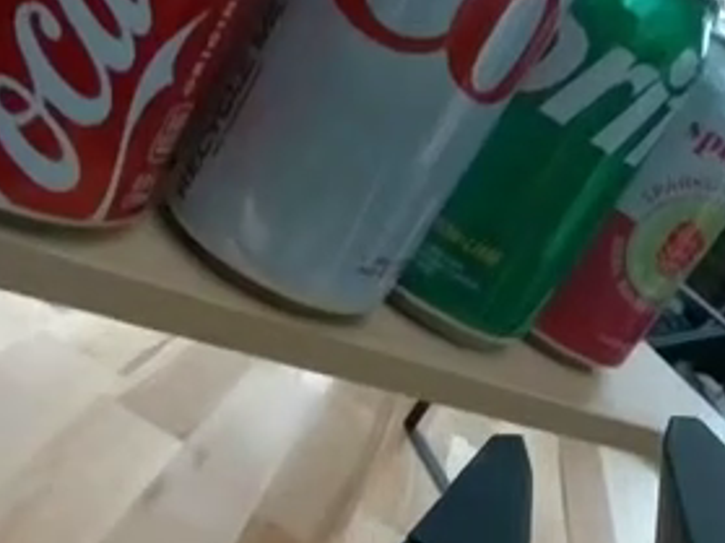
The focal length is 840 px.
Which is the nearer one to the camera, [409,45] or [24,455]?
[409,45]

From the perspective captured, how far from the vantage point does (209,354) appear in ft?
1.613

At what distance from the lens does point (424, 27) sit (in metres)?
0.190

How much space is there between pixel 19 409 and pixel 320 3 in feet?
0.836

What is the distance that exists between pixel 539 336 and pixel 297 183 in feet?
0.433

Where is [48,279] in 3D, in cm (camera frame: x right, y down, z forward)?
(-6.7, 0.2, 18.9)

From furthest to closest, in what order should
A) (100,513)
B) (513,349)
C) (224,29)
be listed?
(100,513) > (513,349) > (224,29)

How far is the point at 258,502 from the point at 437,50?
26.5 centimetres

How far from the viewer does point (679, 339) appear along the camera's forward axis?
2.483 ft

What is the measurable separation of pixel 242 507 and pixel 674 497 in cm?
32.6

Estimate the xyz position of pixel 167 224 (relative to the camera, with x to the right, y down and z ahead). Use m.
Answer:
(-0.049, -0.012, 0.223)

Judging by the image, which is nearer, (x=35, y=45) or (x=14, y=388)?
(x=35, y=45)

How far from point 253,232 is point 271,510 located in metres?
0.223

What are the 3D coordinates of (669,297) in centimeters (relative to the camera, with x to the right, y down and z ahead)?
(11.5, 1.0, 30.5)

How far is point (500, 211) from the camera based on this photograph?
24.4cm

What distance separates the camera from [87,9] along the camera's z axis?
6.45 inches

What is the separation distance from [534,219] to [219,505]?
213 millimetres

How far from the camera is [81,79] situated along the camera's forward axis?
169 mm

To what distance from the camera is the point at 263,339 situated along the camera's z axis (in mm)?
219

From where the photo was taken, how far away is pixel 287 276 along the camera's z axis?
21.4cm

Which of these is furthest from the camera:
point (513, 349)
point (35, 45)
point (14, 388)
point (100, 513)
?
point (14, 388)

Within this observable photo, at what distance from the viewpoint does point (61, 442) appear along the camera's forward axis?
14.46 inches

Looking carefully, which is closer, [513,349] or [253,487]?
[513,349]
